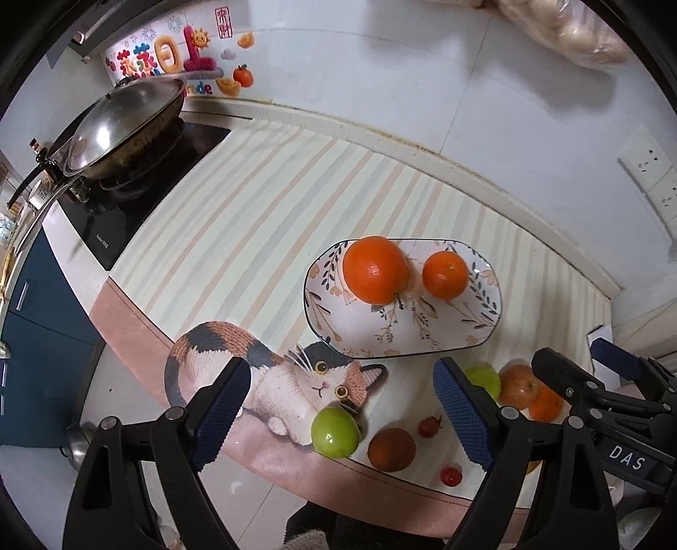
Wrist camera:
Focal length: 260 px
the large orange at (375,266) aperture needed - 7.3 cm
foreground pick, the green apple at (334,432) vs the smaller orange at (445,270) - the green apple
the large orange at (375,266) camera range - 27.8 cm
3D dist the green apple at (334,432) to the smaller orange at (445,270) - 22.8 cm
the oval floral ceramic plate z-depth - 32.7 cm
